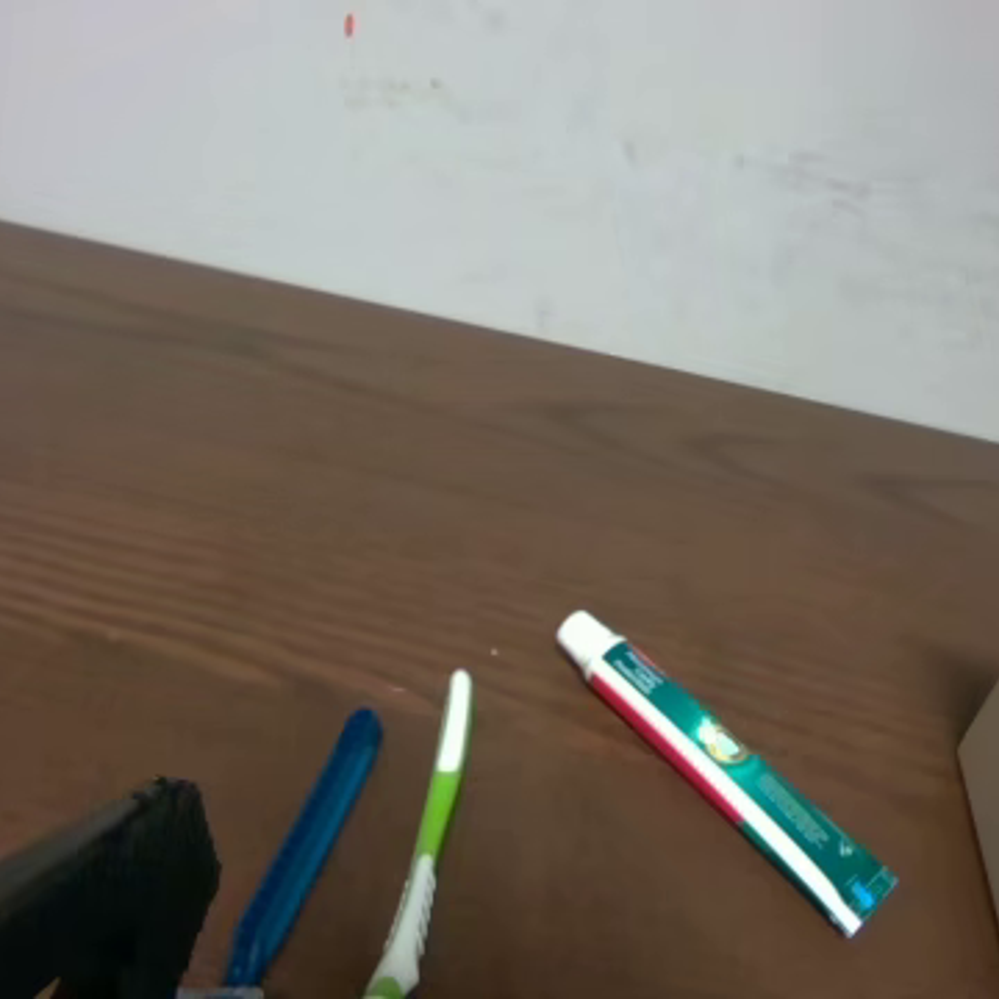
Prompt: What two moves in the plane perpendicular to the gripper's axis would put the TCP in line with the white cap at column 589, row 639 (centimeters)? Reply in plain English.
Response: Aligning the claw with the white cap at column 589, row 639 in the tool frame takes 1.0 cm to the left and 12.4 cm down.

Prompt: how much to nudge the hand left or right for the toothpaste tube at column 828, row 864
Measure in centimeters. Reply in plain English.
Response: Centering the tool tip on the toothpaste tube at column 828, row 864 calls for a sideways translation of 6.7 cm to the right.

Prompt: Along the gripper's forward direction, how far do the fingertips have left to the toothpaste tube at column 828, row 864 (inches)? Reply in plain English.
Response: The forward offset of the toothpaste tube at column 828, row 864 from the gripper's fingertips along the gripper's pointing direction is 5.3 in.

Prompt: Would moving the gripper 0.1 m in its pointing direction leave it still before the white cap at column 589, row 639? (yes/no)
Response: yes

